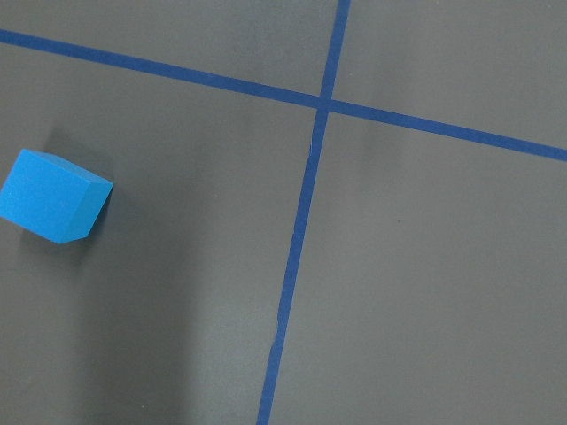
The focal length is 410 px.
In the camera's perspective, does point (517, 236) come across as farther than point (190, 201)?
Yes

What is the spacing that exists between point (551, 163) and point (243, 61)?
0.285 metres

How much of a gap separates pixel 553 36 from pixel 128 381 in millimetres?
470

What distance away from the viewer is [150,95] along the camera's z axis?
33.0cm

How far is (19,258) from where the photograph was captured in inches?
12.90

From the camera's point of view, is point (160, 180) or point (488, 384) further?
point (488, 384)

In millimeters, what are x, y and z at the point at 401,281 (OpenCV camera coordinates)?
(103, 61, 355)

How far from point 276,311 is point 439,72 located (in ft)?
0.811

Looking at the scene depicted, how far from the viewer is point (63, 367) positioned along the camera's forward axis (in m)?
0.333

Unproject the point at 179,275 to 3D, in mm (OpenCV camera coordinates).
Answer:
(-86, 54, 338)

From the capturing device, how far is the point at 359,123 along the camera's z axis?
1.135 feet

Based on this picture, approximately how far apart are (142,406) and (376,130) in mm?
304

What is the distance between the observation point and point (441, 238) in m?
0.357

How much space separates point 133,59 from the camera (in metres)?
0.327

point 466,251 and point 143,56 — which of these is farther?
point 466,251

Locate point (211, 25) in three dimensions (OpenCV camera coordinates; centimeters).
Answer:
(-5.9, -15.1, 33.1)

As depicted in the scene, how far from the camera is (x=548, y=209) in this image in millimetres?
365

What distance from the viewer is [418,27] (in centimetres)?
34.6

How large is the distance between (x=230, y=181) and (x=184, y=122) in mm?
60

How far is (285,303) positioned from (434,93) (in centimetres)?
22.0

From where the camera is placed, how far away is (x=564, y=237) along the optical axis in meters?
0.367
